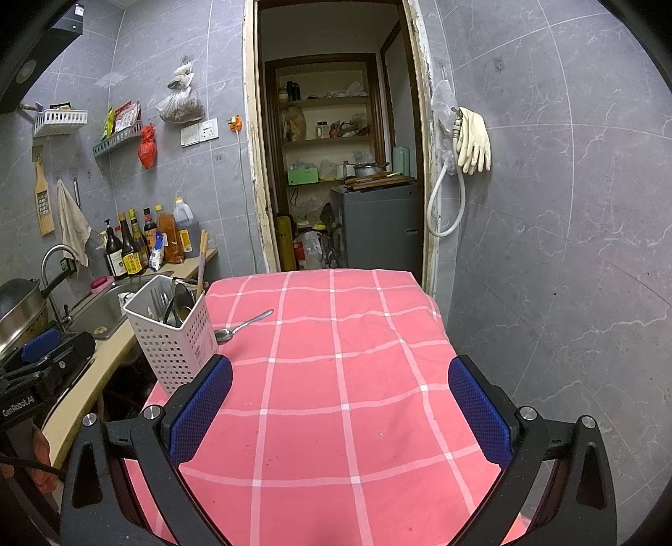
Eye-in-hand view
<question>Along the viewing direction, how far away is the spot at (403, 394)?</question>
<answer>31.4cm</answer>
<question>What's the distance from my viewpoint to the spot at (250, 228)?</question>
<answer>100.1cm</answer>
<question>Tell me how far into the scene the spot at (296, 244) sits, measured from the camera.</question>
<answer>193.5cm</answer>
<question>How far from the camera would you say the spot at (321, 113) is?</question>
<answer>192.3cm</answer>
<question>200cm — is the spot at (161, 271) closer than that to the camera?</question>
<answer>Yes</answer>
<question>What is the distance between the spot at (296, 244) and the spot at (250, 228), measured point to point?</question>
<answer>93.8cm</answer>
